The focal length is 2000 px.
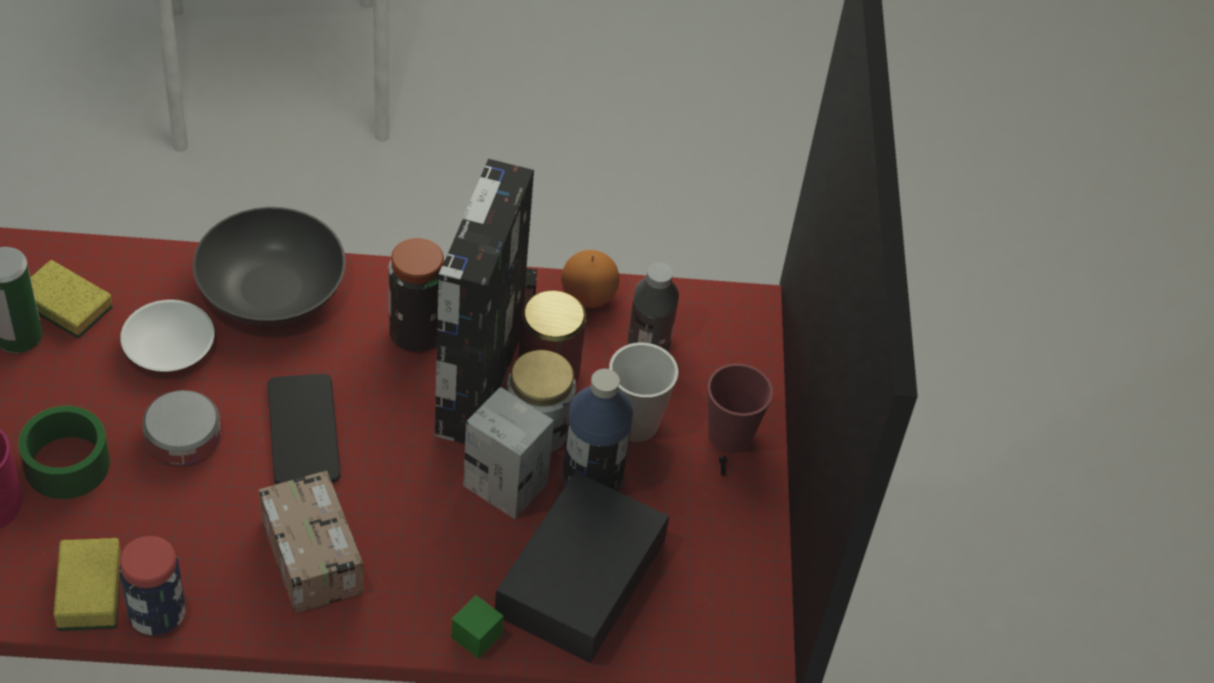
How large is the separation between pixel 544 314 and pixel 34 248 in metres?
0.643

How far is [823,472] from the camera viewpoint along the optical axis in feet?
6.702

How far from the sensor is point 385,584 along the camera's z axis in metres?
2.160

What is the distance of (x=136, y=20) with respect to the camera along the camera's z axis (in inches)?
156.64

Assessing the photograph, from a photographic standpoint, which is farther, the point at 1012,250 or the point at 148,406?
the point at 1012,250

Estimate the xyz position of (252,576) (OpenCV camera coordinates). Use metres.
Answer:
(-0.382, 0.254, 2.152)

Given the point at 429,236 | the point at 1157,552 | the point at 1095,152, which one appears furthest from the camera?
the point at 1095,152

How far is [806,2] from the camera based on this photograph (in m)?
4.180

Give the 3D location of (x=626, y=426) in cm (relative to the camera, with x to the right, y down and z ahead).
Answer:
(2.1, 9.2, 216.2)

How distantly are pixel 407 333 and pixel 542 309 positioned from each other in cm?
17.1

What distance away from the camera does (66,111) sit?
149.82 inches

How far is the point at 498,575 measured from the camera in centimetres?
217.8

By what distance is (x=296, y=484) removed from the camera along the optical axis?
215.9 centimetres

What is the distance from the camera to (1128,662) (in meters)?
3.228

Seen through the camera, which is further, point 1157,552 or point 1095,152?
point 1095,152

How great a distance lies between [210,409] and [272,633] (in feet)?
0.928

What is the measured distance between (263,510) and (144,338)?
30.9cm
